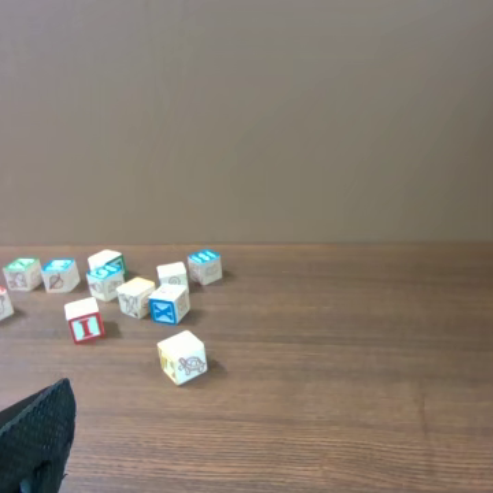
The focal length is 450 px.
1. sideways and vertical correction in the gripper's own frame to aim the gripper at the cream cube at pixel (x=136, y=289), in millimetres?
Left by 165 millimetres, then down by 168 millimetres
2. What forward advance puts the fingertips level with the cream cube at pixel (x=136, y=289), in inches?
13.3 inches
